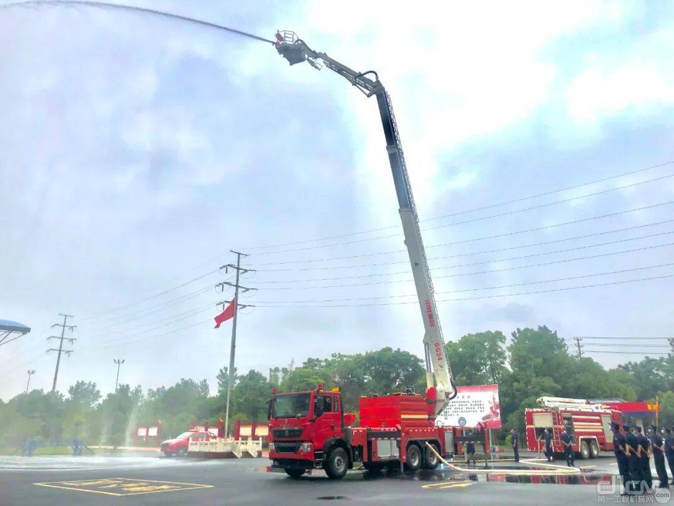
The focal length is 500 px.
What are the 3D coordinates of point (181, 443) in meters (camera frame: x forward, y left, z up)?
(34.84, 10.82, -13.26)

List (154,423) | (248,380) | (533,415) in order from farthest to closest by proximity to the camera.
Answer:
(248,380)
(154,423)
(533,415)

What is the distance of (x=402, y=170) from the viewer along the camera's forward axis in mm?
21875

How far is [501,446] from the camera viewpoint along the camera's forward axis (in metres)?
49.2

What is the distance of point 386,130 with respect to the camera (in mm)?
22078

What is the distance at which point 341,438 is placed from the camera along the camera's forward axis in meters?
17.6

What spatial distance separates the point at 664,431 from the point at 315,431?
36.2 feet

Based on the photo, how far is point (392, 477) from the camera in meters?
17.6

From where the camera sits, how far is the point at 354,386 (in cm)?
7219

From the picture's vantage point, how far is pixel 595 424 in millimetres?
27953

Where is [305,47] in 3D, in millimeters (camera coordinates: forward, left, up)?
(20844, 1316, 8584)

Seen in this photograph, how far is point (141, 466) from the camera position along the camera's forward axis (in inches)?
910

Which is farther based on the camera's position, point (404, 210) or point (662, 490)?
point (404, 210)

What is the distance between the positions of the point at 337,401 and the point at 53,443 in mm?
47776

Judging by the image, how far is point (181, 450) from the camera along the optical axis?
34.6 metres

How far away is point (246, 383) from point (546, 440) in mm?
52474

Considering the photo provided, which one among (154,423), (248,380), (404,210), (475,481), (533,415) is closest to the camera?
(475,481)

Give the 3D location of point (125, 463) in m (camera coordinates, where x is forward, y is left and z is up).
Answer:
(25.47, 10.81, -10.74)

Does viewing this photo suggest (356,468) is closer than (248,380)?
Yes

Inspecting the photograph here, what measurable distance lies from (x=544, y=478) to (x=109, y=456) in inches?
1173

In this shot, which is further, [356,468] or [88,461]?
[88,461]

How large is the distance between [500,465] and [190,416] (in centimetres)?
5153

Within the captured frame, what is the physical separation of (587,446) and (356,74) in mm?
23076
